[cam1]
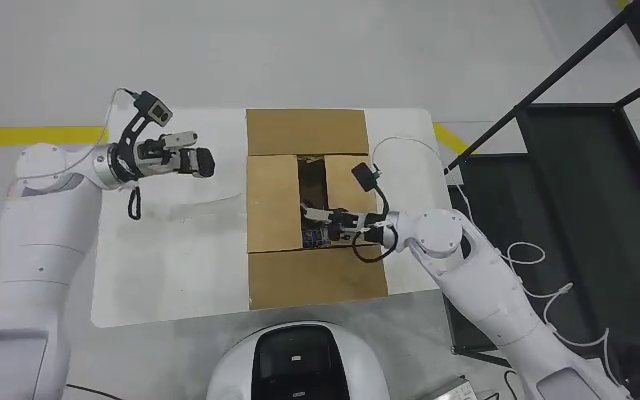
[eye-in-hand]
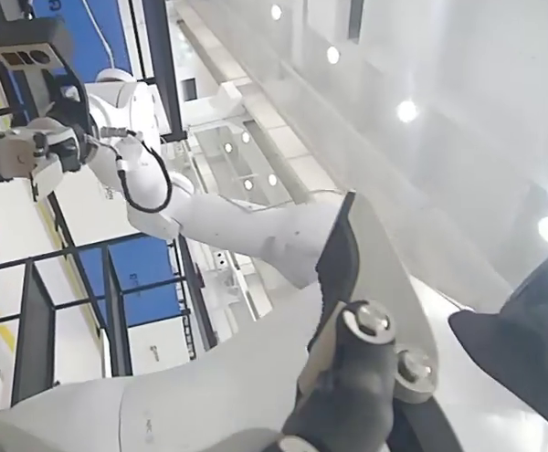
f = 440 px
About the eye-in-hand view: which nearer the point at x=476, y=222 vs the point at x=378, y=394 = the point at x=378, y=394
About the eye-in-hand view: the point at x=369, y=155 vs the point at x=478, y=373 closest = the point at x=478, y=373
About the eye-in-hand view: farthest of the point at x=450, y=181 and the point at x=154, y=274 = the point at x=450, y=181
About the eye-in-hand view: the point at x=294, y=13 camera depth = 18.5 feet
